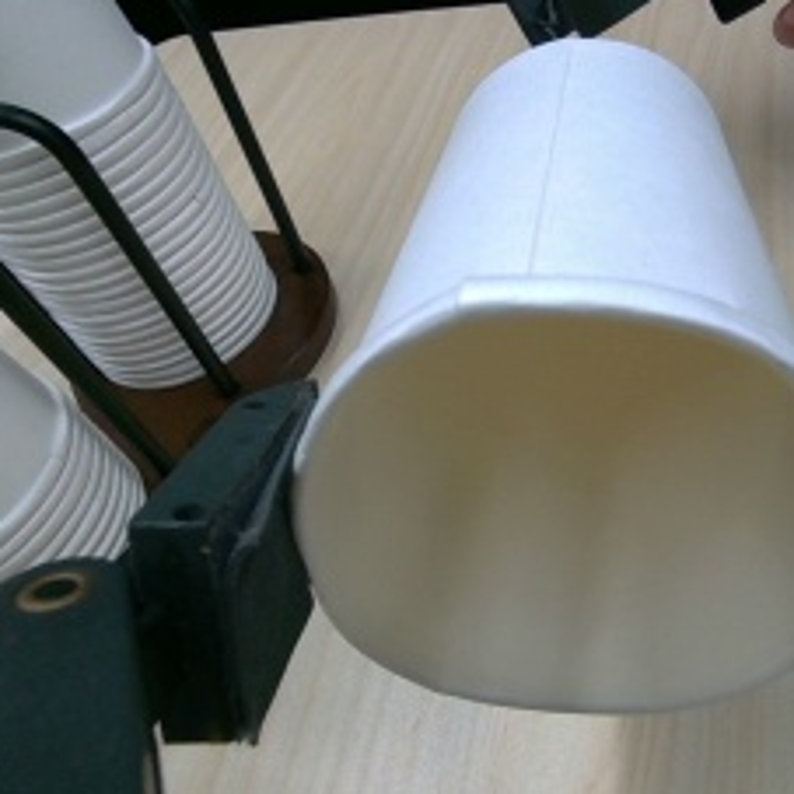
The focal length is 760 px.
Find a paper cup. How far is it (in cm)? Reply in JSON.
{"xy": [582, 522], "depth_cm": 8.1}
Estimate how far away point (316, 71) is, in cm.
44.6
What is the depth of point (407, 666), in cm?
8.8
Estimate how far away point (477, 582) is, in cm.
8.5
